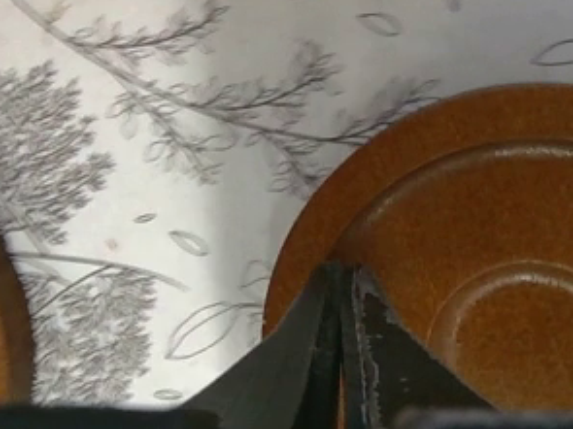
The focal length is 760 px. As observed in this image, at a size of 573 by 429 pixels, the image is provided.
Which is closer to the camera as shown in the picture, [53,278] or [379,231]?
[379,231]

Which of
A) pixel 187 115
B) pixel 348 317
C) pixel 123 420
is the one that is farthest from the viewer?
pixel 187 115

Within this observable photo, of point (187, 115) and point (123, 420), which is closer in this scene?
point (123, 420)

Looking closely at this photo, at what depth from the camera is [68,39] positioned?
6.45 inches

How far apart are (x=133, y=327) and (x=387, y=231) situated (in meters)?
0.07

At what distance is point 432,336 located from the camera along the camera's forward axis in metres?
0.15

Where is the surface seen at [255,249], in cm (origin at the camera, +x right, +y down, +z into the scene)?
(-0.6, 0.7, 16.5)

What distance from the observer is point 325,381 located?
0.09m

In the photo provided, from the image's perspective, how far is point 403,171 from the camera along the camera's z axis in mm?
144

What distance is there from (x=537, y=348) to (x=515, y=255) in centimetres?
2.0

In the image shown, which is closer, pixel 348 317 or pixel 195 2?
pixel 348 317

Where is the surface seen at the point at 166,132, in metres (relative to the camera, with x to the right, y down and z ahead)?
(-0.025, -0.017, 0.164)

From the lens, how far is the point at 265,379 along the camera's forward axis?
3.51 inches

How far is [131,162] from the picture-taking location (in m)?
0.17

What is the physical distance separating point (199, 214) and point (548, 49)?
3.14 inches

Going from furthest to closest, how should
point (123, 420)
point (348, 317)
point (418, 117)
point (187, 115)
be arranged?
point (187, 115), point (418, 117), point (348, 317), point (123, 420)

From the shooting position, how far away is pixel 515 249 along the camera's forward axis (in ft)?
0.47

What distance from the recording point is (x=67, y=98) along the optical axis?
0.17 metres

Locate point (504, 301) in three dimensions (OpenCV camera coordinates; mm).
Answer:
(43, 17, 147)

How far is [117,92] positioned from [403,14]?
63mm

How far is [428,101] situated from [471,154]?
0.02 metres

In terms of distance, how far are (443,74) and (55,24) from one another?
8.3 centimetres

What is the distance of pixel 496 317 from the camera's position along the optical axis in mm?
148
